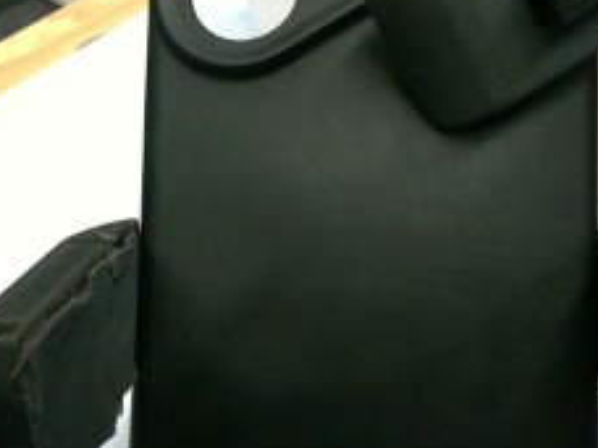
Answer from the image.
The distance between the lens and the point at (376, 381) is 8.3 centimetres.
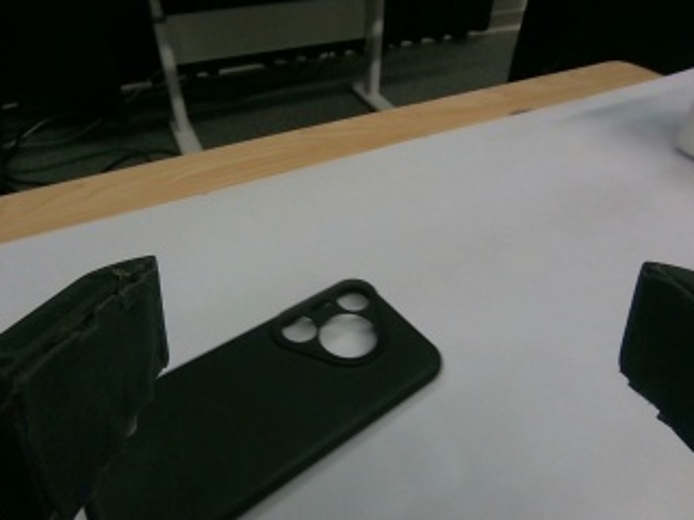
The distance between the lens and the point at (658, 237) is 32.0 centimetres.
